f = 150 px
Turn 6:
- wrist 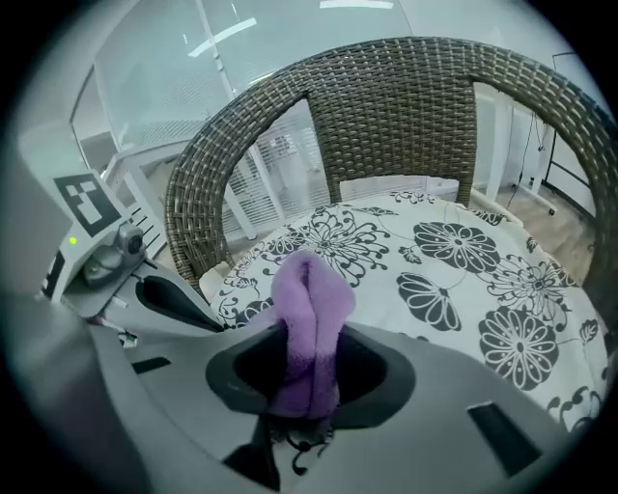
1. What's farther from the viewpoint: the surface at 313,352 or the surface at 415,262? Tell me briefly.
The surface at 415,262, by depth.
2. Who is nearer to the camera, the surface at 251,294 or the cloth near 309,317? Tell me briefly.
The cloth near 309,317.
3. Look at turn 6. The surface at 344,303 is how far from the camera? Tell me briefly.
Close to 94mm.
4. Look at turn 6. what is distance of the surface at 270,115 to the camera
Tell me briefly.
192mm.
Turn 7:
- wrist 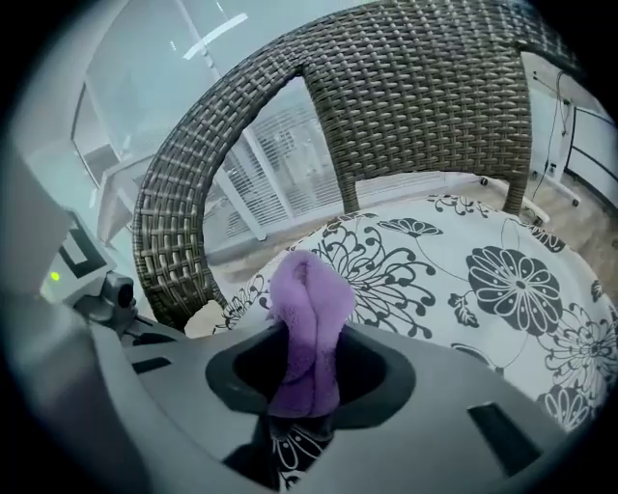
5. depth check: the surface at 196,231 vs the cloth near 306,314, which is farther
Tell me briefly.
The surface at 196,231, I'd say.
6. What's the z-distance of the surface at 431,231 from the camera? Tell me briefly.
126mm.
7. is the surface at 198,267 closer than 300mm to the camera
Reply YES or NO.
YES
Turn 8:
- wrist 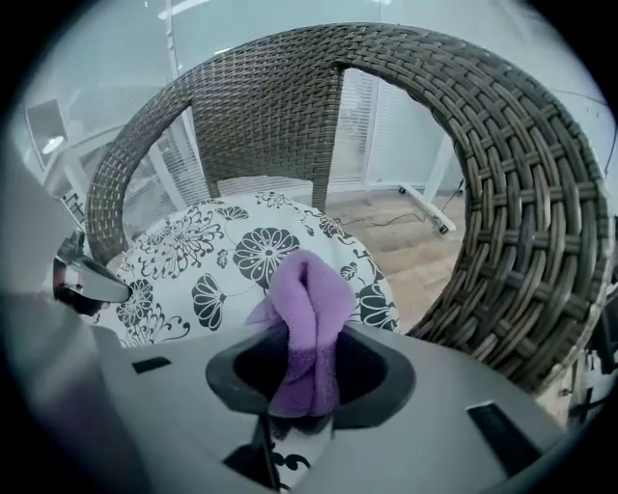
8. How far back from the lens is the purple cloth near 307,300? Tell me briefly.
Looks like 93mm.
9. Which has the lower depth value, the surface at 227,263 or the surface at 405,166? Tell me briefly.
The surface at 227,263 is closer.
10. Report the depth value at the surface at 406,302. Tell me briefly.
The surface at 406,302 sits about 505mm away.
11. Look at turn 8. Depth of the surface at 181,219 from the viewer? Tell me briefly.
I'd estimate 227mm.
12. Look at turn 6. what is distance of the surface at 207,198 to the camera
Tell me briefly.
That's 176mm.
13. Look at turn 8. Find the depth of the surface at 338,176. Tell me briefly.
Close to 992mm.
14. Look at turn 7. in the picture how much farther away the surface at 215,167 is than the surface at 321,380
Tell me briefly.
It's 67mm farther away.
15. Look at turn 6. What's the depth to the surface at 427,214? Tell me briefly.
Its depth is about 170mm.
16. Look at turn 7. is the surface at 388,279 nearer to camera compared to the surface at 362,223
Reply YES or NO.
YES
